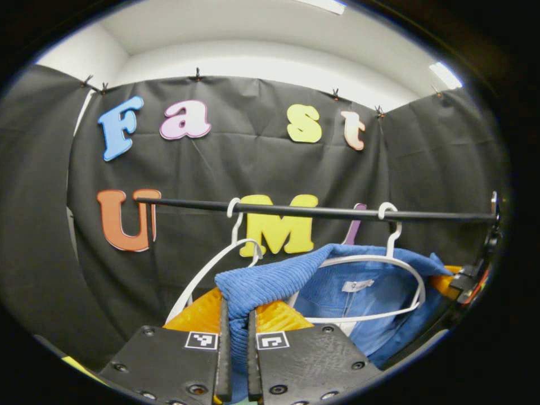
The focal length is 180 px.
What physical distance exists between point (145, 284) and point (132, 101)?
964mm

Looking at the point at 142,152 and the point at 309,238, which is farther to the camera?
the point at 309,238

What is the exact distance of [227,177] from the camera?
0.678 m

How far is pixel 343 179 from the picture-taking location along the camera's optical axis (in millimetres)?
840

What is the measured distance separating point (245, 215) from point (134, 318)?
34.55 inches

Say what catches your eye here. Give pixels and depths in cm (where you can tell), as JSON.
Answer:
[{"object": "blue ribbed garment", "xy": [363, 292]}, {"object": "black rail", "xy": [318, 211], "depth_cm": 23.9}, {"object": "white hanger", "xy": [388, 256]}]

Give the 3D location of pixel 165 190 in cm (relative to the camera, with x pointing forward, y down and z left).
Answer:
(60.3, -5.6, 39.8)

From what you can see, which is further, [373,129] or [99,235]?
[373,129]

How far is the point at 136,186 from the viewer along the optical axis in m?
0.559

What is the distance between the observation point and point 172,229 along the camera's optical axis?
2.036 feet

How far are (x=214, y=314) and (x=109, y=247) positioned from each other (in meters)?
0.784

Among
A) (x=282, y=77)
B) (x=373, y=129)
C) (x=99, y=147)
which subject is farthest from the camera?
(x=373, y=129)

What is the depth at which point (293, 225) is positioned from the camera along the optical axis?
0.760 m

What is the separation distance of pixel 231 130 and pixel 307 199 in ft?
1.503

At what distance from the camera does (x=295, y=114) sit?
29.11 inches

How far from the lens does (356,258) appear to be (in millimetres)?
192

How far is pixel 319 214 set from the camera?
238mm

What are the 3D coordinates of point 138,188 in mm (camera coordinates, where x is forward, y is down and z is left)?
(563, -69, 505)
